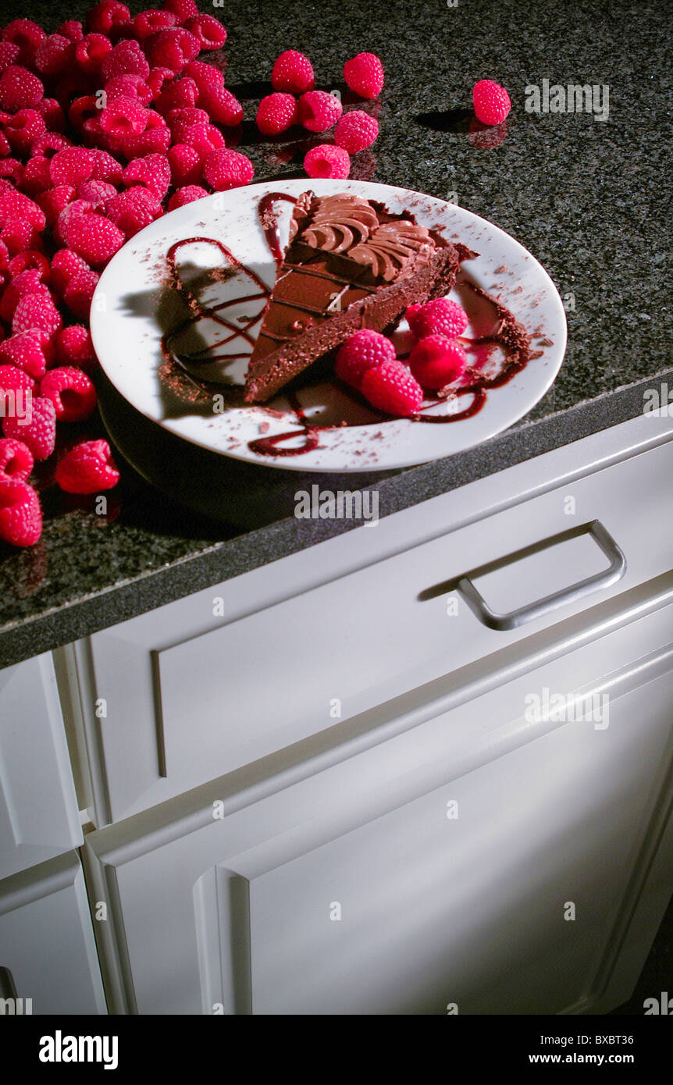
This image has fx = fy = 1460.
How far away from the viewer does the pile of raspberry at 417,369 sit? Somewhere near 58.8 centimeters.
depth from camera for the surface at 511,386 It's roughly 57.7 centimeters from the lens.
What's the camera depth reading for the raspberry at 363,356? That's 58.4 centimeters.
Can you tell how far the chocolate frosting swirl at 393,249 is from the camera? I'd estimate 63.3 centimeters.
